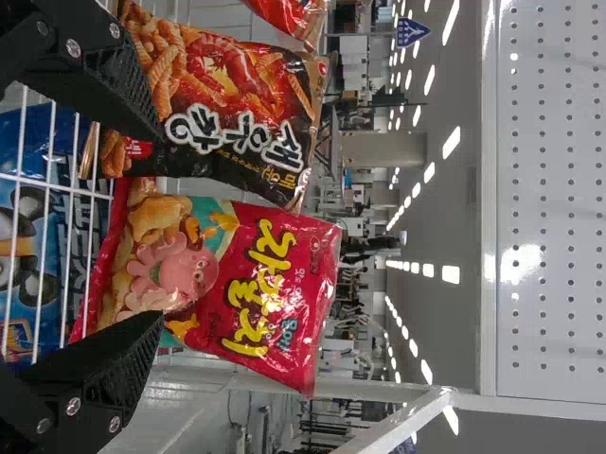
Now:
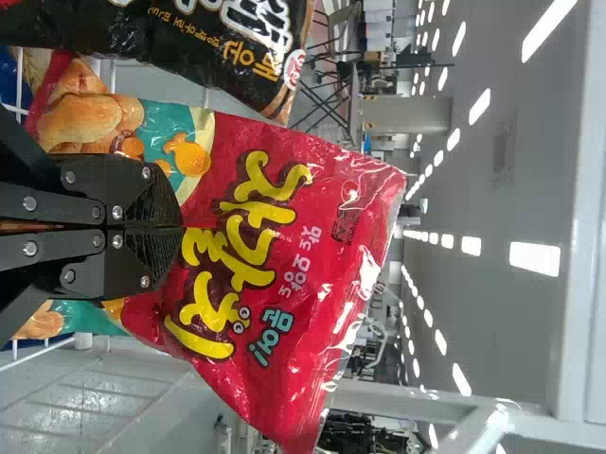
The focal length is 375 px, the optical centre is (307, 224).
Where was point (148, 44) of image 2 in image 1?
[215, 170]
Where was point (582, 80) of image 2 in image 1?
[478, 187]
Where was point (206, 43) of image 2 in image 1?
[251, 170]
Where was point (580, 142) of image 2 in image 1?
[480, 224]
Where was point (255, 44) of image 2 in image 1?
[280, 170]
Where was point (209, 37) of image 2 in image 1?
[253, 167]
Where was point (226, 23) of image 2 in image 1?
[264, 159]
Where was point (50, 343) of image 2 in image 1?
hidden
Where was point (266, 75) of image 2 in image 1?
[287, 186]
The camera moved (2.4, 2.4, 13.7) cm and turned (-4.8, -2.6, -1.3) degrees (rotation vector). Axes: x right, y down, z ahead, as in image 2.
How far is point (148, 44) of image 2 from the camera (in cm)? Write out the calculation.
Match in image 1: (215, 170)
Lens distortion: small
Corrected for the turn = (215, 170) rotated by (4.8, 2.6, 1.3) degrees = (233, 136)
Shift in y = 136 − 44 = 92 px
Pixels from centre = 136 − 224 = -88 px
Depth = (focal length × move down − pixels from centre × move ahead) ÷ shift = (375 × 2.4 − (-88) × 13.7) ÷ 92 = (900 − (-1205.6)) ÷ 92 = 2105.6 ÷ 92 = 22.9 cm
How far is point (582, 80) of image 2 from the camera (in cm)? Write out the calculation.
Match in image 1: (478, 187)
Lens distortion: small
Corrected for the turn = (478, 187) rotated by (4.8, 2.6, 1.3) degrees = (502, 158)
Shift in x = 502 − 582 = -80 px
Pixels from centre = 502 − 307 = 195 px
Depth = (focal length × move right − pixels from centre × move ahead) ÷ shift = (375 × 2.4 − 195 × 13.7) ÷ (-80) = (900 − 2671.5) ÷ (-80) = -1771.5 ÷ (-80) = 22.1 cm
